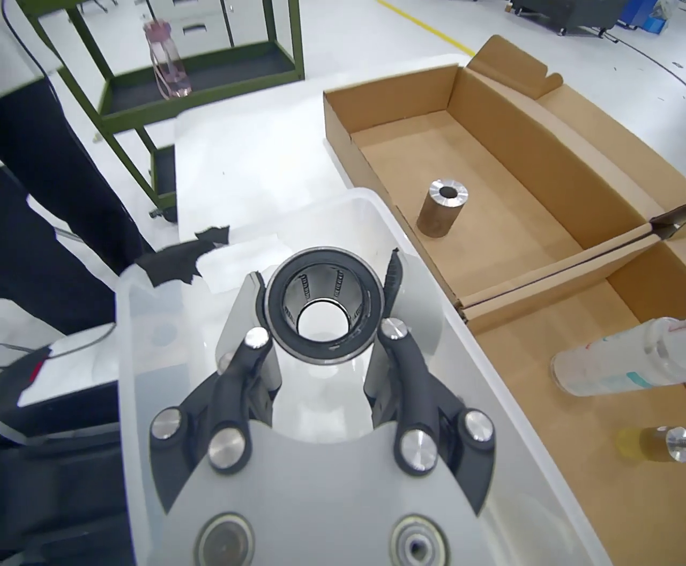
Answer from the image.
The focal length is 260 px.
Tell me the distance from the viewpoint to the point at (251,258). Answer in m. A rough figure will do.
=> Maybe 0.21 metres.
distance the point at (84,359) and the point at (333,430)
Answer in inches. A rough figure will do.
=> My estimate is 22 inches.
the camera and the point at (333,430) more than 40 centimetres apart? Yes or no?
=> no
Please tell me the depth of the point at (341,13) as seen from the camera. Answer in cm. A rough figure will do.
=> Looks like 263 centimetres.
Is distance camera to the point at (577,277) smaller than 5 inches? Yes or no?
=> no
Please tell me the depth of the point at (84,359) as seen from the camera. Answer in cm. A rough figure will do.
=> 48 centimetres or so.
